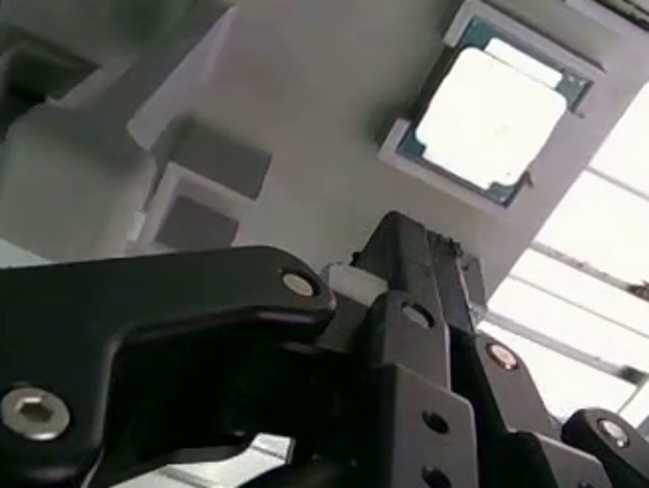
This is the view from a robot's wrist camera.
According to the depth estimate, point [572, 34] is 27.6cm from the camera.
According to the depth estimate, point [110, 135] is 17.1cm from the camera.
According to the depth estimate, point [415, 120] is 28.5cm from the camera.
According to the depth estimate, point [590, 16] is 25.1cm from the camera.
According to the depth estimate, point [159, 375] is 9.5cm from the camera.
